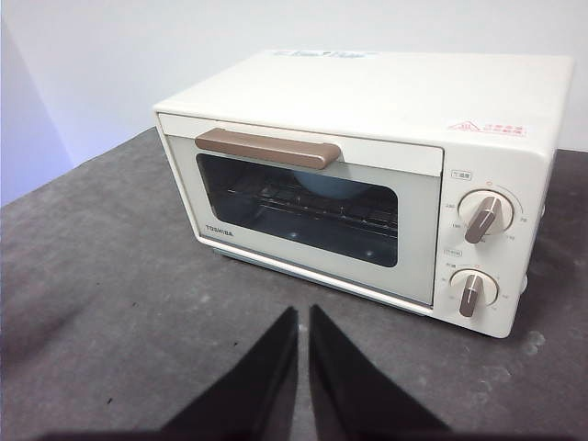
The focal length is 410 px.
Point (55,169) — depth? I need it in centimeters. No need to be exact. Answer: 116cm
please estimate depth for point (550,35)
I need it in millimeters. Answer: 574mm
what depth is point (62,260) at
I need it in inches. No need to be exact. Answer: 23in
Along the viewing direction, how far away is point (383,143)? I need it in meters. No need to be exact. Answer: 0.31m
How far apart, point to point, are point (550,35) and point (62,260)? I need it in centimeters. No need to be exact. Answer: 74cm
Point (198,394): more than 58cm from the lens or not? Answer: No
